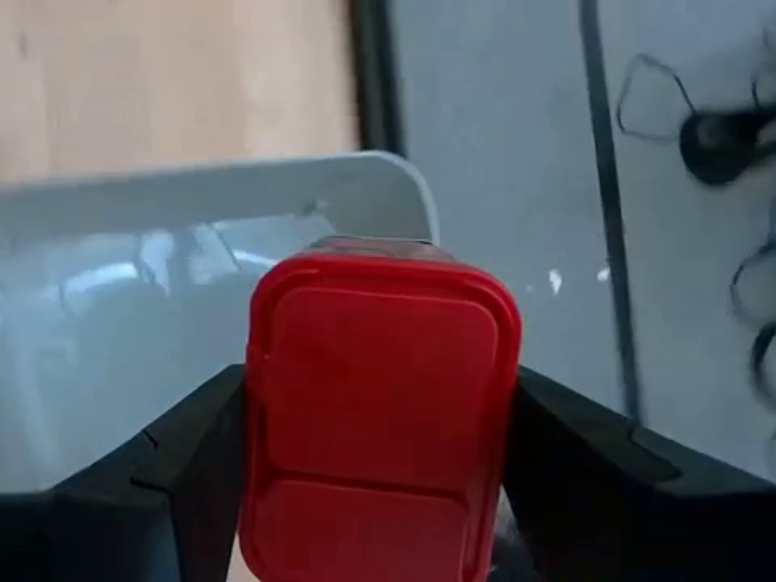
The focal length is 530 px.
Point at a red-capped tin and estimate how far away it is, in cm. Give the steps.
Position in the image: (387, 325)
Edges: (248, 407), (508, 418)
Size in pixels = sqrt((508 - 248)**2 + (418 - 407)**2) = 260 px
Physical size ~ 4.4 cm
Distance = focal length * physical size / size in pixels = 530 * 4.4 / 260 = 9.0 cm
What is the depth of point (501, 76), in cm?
141.0
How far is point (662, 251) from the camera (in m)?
1.61
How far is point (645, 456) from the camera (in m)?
0.07
